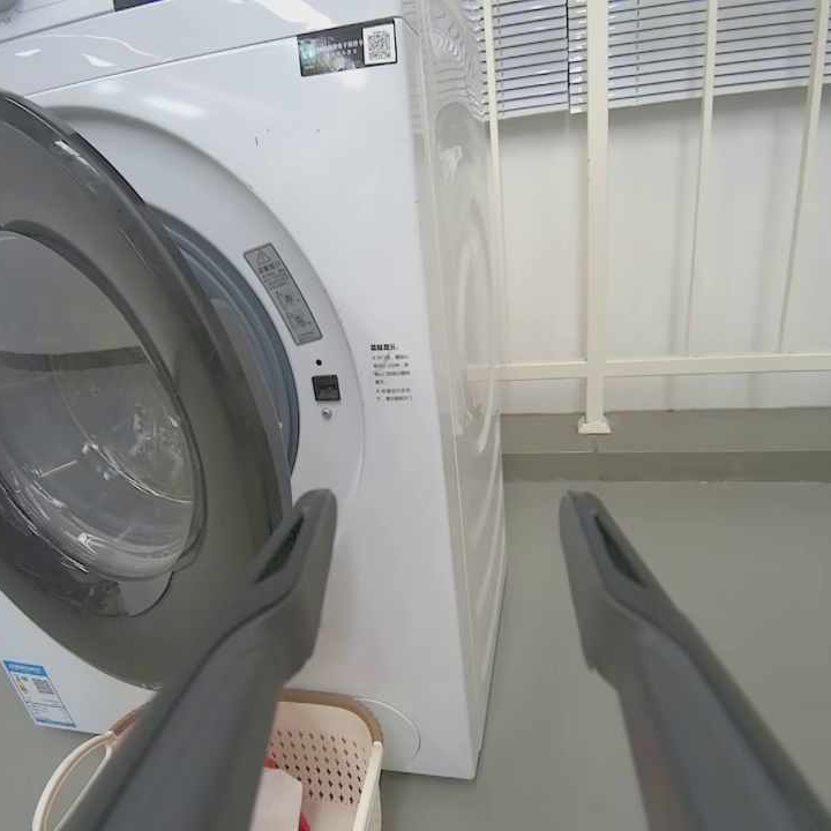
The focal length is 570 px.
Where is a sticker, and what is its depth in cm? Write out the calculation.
Position in the image: (263, 261)
Opposite edges: (257, 249), (312, 341)
Apparent size = √((312 - 257)² + (341 - 249)²) = 107 px
True size ≈ 8.3 cm
Depth = focal length · true size / apparent size = 570 · 8.3 / 107 = 44.2 cm
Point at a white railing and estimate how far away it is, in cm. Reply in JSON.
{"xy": [694, 361], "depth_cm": 118.2}
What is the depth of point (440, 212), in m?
0.45
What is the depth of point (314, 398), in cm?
48.1
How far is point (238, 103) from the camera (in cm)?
39.4
